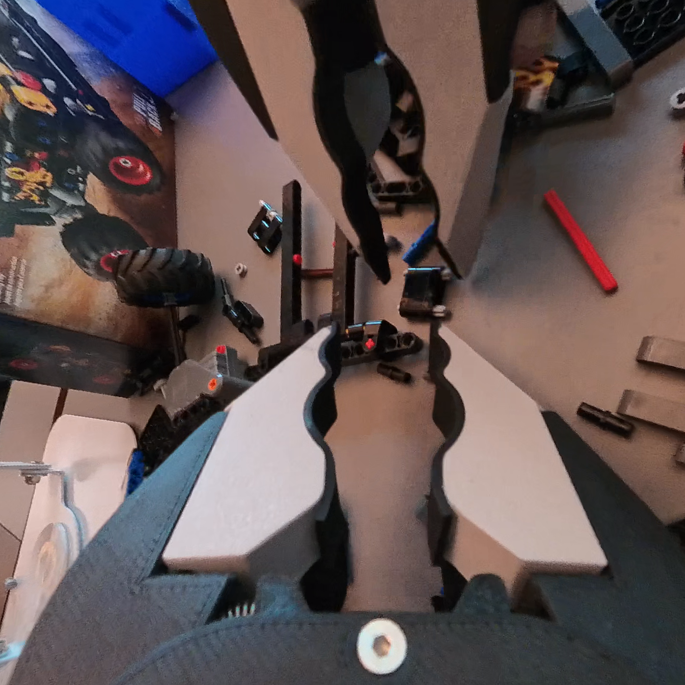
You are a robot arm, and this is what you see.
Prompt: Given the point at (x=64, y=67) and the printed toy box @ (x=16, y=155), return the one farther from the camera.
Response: The point at (x=64, y=67)

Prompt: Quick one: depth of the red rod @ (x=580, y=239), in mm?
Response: Roughly 134 millimetres

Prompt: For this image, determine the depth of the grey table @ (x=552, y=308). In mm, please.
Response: Roughly 138 millimetres

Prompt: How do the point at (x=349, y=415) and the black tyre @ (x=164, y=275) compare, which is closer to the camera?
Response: The point at (x=349, y=415)

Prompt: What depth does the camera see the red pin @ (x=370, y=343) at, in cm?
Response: Roughly 16.7 centimetres

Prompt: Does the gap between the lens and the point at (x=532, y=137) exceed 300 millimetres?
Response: Nope

